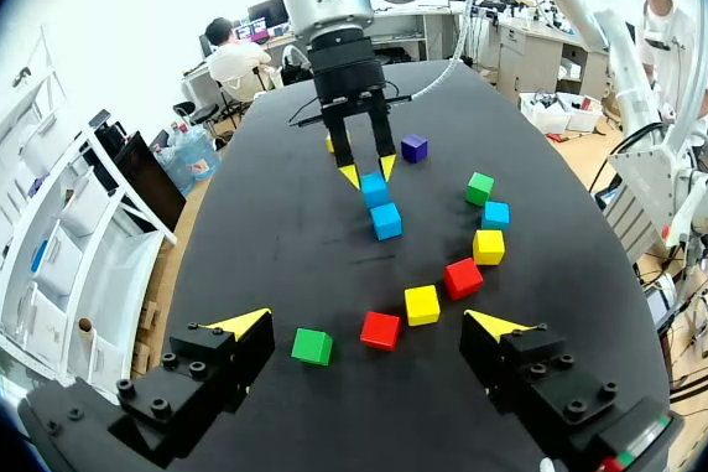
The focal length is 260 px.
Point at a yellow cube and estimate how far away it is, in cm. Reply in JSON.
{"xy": [421, 299], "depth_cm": 23.9}
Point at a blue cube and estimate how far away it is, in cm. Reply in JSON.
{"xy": [385, 216], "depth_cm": 31.0}
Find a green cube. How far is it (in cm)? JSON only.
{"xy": [311, 343], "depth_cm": 22.4}
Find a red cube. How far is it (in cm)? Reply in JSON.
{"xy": [462, 275], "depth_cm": 24.7}
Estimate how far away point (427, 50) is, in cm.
237.7
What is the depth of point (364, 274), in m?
0.298
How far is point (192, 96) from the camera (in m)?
2.198
